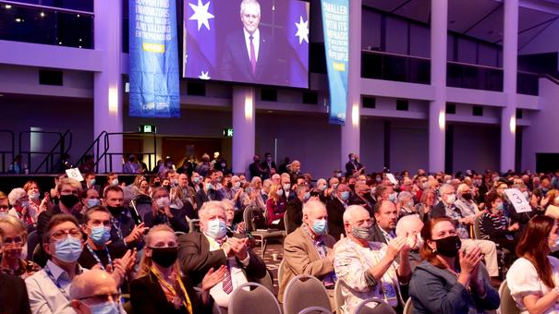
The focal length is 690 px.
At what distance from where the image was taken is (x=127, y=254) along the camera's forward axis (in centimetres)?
445

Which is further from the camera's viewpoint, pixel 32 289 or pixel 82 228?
pixel 82 228

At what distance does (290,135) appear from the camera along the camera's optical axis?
2698 cm

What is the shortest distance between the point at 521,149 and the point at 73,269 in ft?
97.0

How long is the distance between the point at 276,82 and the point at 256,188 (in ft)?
23.3

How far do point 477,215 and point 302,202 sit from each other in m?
3.02

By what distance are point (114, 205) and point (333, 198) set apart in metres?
5.02

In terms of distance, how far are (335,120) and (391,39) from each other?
949 centimetres

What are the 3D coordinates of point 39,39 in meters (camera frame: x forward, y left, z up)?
(17.06, 5.92, 2.90)

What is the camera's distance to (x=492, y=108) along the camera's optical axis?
2845cm

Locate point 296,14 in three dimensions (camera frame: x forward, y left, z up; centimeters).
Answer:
(2124, -51, 439)

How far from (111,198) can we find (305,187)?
5969 mm

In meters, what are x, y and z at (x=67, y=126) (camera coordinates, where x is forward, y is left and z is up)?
(21.56, 6.59, 0.96)

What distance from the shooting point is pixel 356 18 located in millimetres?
22980

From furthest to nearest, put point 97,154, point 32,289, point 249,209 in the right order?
point 97,154 → point 249,209 → point 32,289

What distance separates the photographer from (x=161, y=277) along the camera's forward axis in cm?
414

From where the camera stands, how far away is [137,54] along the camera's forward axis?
17660mm

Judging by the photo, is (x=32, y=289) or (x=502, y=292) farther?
(x=502, y=292)

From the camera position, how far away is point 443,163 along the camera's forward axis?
84.7ft

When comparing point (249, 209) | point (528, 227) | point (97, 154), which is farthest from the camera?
point (97, 154)

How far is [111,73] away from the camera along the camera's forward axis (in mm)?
17884

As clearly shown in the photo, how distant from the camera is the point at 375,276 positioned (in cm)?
474
